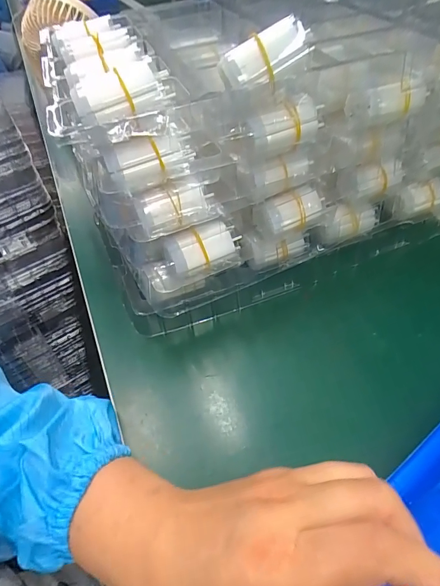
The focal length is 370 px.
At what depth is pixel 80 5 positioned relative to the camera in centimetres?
64.1

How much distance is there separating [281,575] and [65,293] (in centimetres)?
60.1

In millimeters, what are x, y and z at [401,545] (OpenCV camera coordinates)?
(71, 99, 145)

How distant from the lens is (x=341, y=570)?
137mm

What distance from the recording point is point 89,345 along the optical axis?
76.2cm

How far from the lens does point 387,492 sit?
0.164 metres

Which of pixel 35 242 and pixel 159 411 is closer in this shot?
pixel 159 411

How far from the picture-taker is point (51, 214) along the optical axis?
562 mm

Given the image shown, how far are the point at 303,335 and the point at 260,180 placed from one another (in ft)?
0.563

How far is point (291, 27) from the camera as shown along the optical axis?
254 millimetres

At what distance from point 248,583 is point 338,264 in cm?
29.4

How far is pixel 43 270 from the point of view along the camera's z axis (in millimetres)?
597

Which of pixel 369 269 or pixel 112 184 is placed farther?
pixel 369 269

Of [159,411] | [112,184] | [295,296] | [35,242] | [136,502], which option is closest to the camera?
[136,502]

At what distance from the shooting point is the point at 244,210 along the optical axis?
0.349 meters

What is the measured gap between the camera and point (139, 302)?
32.8 cm

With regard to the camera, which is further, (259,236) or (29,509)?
(259,236)

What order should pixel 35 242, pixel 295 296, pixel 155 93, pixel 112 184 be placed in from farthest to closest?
pixel 35 242, pixel 295 296, pixel 112 184, pixel 155 93

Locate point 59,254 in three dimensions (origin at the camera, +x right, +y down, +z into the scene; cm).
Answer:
(-25.9, -6.3, 59.7)

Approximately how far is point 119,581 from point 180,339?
202mm

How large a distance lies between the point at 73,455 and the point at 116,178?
0.186 metres

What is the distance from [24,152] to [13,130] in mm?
32

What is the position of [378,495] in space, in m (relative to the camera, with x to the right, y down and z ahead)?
(0.070, 0.089, 0.162)
